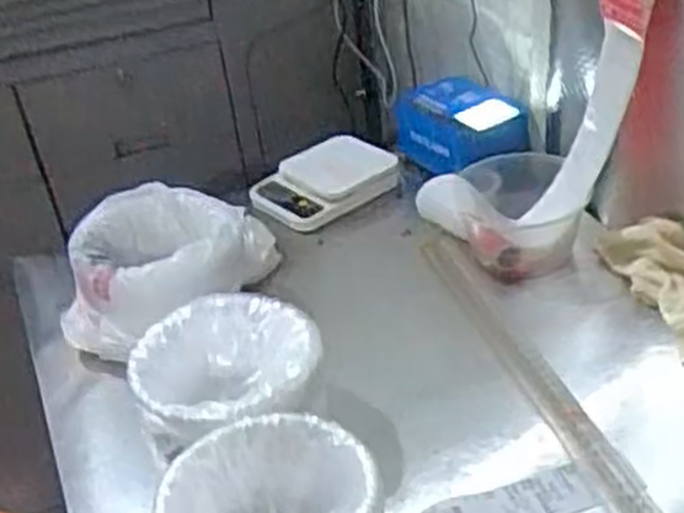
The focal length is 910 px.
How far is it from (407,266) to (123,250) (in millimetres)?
362

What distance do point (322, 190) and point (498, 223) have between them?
0.289m

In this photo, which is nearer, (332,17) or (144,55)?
(144,55)

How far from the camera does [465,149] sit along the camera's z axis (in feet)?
4.518

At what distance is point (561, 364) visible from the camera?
1.005 m

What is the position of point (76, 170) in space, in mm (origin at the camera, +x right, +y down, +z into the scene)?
(-452, -145, 1620)

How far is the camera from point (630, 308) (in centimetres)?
101.8

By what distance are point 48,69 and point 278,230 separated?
560 mm

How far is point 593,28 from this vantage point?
117.6 centimetres

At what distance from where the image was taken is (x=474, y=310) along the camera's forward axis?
1098mm

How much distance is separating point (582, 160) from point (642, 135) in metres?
0.101

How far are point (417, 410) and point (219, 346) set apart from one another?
22.4 centimetres

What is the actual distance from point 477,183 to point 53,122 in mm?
788

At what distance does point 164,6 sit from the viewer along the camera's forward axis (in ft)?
5.268

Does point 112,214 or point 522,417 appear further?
point 112,214

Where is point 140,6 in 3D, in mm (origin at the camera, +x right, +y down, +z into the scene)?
(-322, -401, 1536)

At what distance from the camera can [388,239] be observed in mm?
1268

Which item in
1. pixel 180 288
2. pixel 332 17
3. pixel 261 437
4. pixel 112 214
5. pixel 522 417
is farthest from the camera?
pixel 332 17

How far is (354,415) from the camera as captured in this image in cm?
100.4

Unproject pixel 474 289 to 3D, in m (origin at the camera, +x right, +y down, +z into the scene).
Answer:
(0.164, 0.041, 1.122)

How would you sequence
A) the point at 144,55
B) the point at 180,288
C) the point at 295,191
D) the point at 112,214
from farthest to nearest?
the point at 144,55
the point at 295,191
the point at 112,214
the point at 180,288

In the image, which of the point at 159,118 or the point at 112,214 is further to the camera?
the point at 159,118

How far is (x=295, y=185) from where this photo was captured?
52.71 inches
